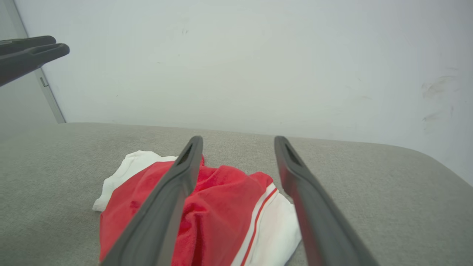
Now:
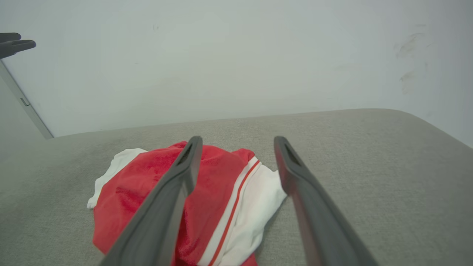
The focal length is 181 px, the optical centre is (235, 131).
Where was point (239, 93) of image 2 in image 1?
[257, 107]
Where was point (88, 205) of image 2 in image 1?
[94, 207]
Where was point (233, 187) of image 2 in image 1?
[251, 217]
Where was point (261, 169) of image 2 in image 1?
[278, 198]
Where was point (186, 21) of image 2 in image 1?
[217, 30]
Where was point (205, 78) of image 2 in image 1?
[225, 88]
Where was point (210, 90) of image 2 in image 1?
[228, 100]
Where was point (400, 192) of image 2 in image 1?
[423, 248]
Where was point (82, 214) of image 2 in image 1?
[86, 215]
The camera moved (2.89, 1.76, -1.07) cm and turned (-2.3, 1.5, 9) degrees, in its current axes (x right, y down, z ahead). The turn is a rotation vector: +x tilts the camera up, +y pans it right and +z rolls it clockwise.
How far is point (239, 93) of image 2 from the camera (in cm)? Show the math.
In image 1: (257, 107)
Lens distortion: small
With the camera's turn undone = (257, 107) rotated by (2.3, -1.5, -9) degrees = (248, 97)
Shift in x = 248 - 239 = 9 px, too small to triangulate
Estimated depth ≈ 61.1 cm
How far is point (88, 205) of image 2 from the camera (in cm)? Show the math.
In image 1: (94, 207)
Lens distortion: too large to triangulate
Estimated depth ≈ 24.9 cm
